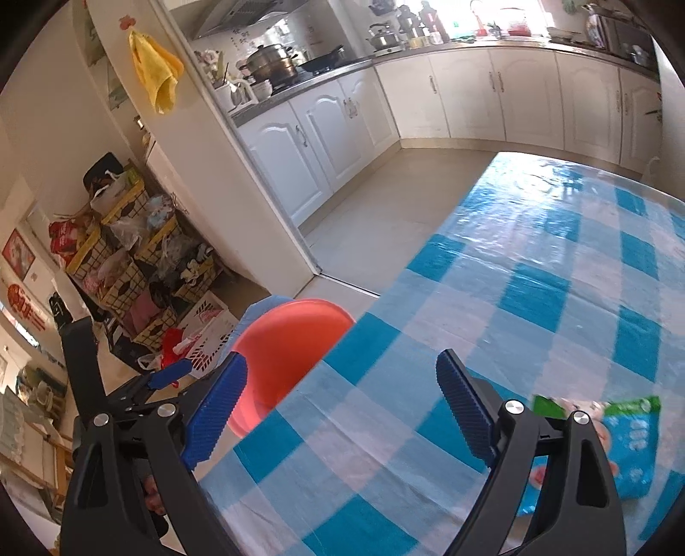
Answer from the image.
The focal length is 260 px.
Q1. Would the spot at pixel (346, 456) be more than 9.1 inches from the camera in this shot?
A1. No

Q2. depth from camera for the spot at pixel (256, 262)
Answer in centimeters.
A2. The depth is 103.5 centimeters.

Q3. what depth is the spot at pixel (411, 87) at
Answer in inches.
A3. About 54.5 inches.

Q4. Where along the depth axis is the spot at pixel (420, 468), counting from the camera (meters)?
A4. Close to 0.129 meters.

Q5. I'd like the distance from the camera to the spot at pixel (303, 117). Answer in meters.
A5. Roughly 1.192 meters from the viewpoint.

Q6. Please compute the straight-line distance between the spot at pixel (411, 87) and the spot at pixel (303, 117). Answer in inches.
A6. About 32.6 inches.

